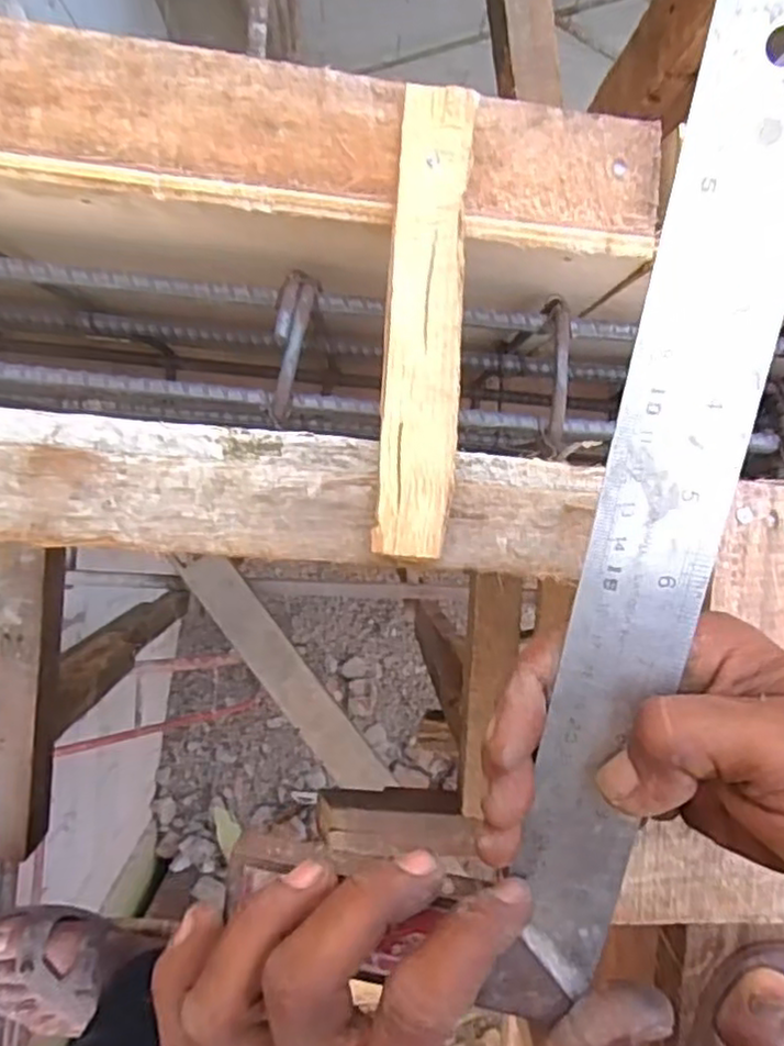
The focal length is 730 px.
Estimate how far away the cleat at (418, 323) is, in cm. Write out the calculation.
Edges: (439, 87), (410, 561)
Actual size ≈ 20.8 cm
Apparent size = √((439 - 410)² + (561 - 87)²) = 475 px
Depth = focal length · actual size / apparent size = 730 · 20.8 / 475 = 32.0 cm
